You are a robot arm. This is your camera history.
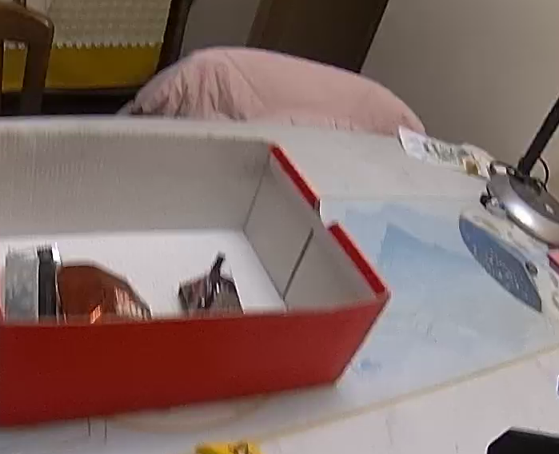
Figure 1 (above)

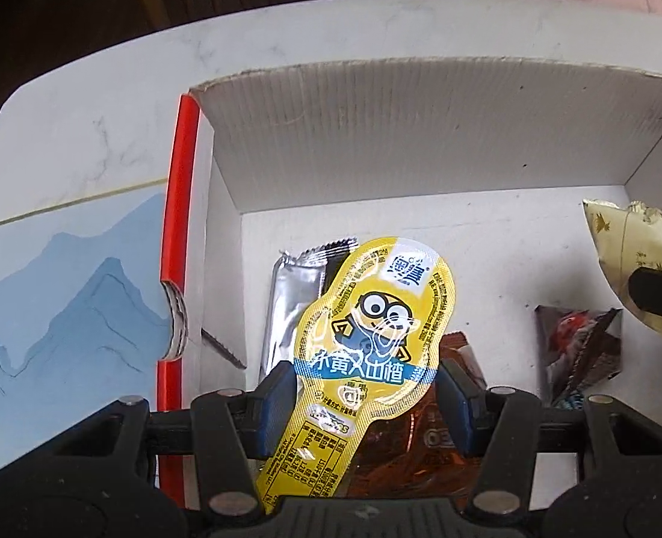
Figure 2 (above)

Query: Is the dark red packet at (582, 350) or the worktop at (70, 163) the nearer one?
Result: the dark red packet
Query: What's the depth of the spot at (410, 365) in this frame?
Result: 15.1 cm
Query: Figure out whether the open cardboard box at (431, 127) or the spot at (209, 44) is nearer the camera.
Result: the open cardboard box at (431, 127)
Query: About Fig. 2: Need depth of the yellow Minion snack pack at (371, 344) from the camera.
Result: 15.5 cm
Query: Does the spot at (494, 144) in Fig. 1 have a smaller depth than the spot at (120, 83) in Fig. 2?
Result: no
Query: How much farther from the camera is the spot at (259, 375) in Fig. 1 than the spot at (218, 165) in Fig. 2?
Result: 19.3 cm
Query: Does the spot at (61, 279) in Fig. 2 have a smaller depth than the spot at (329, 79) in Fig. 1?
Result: yes
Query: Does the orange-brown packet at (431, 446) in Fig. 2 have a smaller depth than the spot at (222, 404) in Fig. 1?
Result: yes
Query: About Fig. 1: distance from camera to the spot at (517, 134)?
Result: 117.2 cm
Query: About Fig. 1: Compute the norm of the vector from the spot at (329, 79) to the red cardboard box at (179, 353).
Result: 77.9 cm
